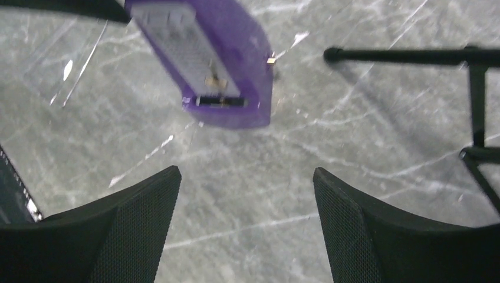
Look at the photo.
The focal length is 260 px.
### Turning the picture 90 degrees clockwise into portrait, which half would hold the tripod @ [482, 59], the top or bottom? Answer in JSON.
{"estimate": "bottom"}

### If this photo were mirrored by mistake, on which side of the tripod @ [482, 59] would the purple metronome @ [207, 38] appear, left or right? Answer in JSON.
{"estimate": "right"}

